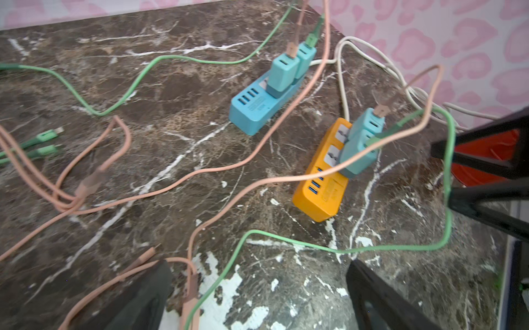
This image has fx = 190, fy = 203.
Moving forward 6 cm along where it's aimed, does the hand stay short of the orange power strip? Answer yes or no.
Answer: yes
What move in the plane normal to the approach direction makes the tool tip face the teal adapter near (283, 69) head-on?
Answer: 3.3 cm to the right and 8.2 cm up
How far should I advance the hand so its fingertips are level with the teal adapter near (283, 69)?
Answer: approx. 20.8 cm
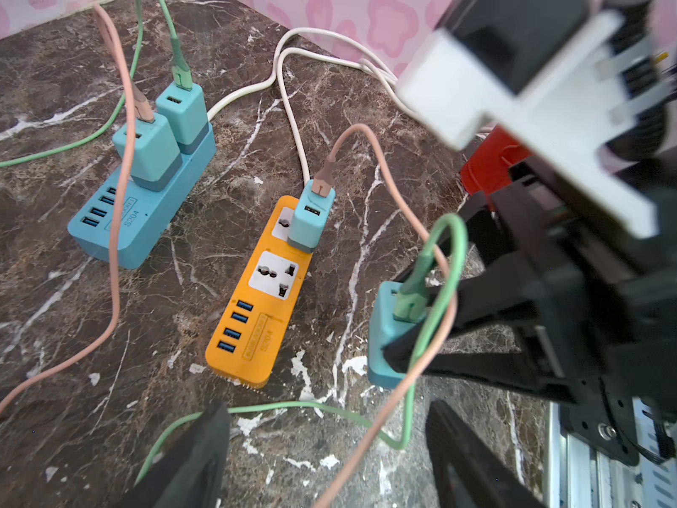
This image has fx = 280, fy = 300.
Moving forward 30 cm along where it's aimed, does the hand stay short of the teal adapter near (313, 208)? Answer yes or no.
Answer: no
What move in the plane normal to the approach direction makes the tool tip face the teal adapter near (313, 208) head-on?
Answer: 1.2 cm to the left and 1.5 cm up
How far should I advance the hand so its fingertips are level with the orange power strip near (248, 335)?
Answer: approx. 10.3 cm
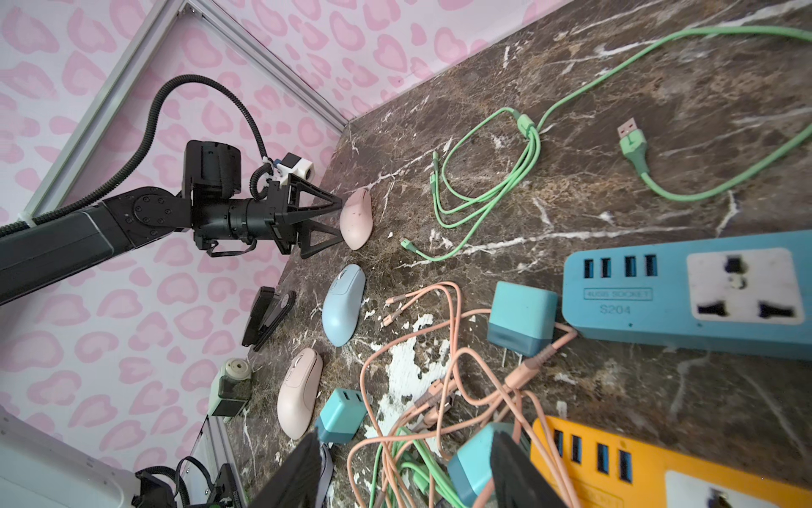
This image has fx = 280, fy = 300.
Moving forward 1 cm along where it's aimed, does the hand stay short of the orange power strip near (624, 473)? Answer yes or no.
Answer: yes
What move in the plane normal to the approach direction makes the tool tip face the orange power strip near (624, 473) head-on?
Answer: 11.1 cm to the right and 6.8 cm down
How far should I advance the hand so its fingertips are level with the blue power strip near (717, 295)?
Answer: approx. 5.7 cm
